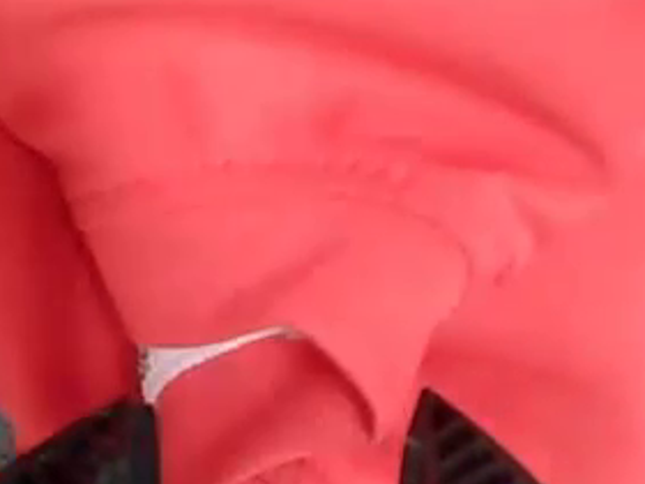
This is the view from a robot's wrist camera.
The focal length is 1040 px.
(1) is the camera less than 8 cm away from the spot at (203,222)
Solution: No.
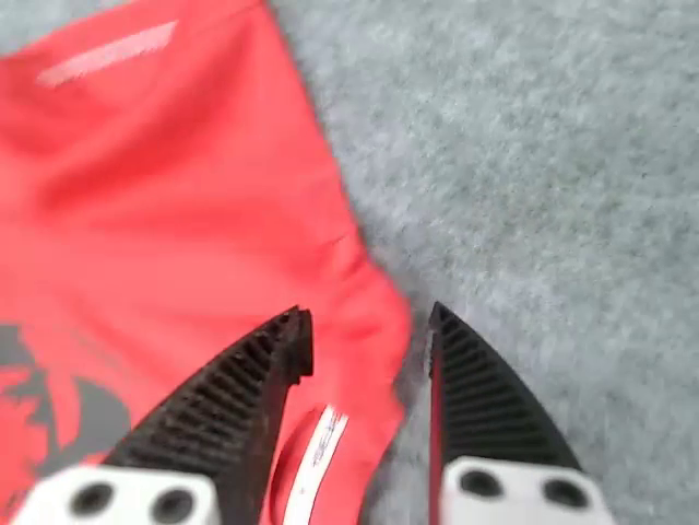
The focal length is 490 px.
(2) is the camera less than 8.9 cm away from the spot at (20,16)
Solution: No.
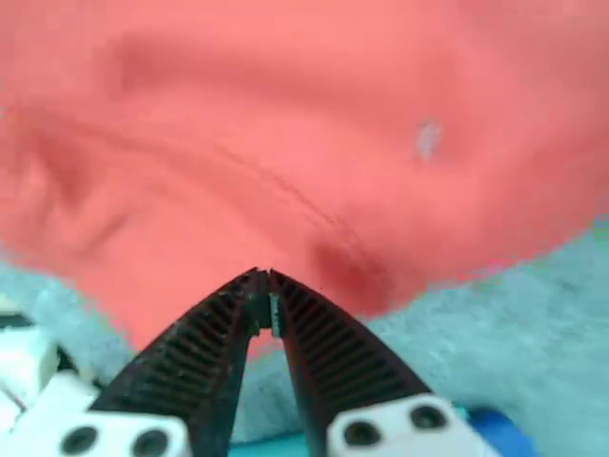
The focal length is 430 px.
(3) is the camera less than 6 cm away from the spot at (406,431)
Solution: No.
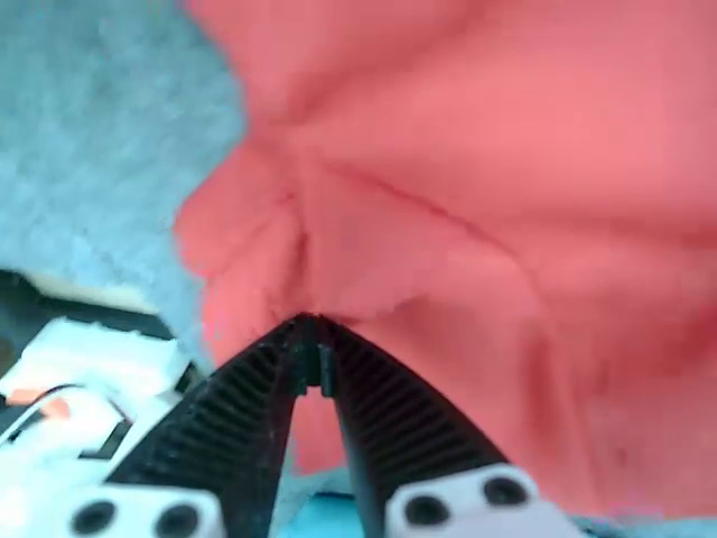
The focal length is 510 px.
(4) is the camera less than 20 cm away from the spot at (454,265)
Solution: Yes.
